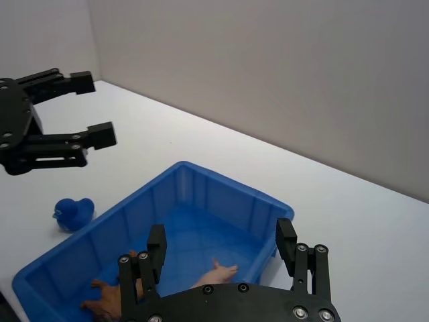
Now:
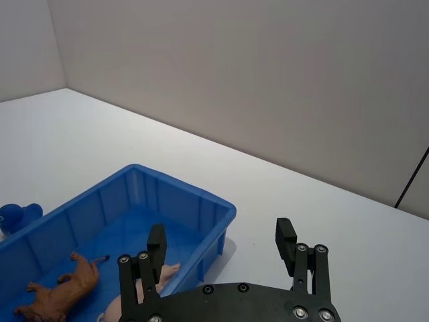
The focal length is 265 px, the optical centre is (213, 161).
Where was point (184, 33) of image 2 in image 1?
[227, 26]
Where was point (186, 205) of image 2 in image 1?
[238, 205]
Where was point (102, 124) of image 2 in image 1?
[140, 118]
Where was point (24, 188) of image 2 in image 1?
[72, 181]
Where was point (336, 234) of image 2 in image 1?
[393, 239]
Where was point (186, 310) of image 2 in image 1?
on the gripper
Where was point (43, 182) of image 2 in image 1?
[89, 176]
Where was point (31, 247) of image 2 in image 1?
[92, 244]
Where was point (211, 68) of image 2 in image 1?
[255, 61]
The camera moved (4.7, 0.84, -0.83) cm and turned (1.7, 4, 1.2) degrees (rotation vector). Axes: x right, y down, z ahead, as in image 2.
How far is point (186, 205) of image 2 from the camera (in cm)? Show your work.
Same point in image 1: (238, 205)
Lens distortion: small
Corrected for the turn = (238, 205) rotated by (-1.7, -4, -1.2) degrees = (221, 213)
Parallax in x = 221 − 186 = 35 px
Pixels from centre = 221 − 213 = 8 px
Depth = (focal length × move right − pixels from centre × move ahead) / parallax = (265 × 4.7 − 8 × (-0.83)) / 35 = (1245.5 − (-6.64)) / 35 = 1252.14 / 35 = 35.8 cm
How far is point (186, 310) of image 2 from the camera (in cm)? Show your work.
Same point in image 1: it moves with the camera, so can't triangulate
Depth by eye ≈ 10.3 cm
